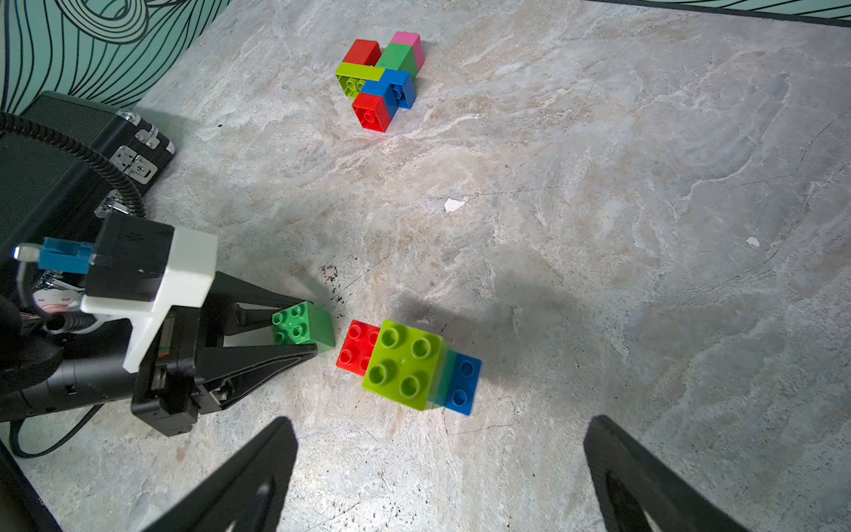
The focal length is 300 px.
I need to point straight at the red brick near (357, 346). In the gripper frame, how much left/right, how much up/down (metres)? The alignment correction needed for the red brick near (357, 346) in the end effector's frame is 0.055 metres to the left and 0.054 metres down.
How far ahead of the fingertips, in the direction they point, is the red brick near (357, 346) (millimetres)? About 100 millimetres along the axis.
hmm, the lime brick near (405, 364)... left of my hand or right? That's left.
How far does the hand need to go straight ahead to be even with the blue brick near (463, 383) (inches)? Close to 2.9 inches.
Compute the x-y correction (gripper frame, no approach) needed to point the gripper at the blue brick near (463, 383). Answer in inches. Shift 0.7 inches to the right and 2.3 inches down.
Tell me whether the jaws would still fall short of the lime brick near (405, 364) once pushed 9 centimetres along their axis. no
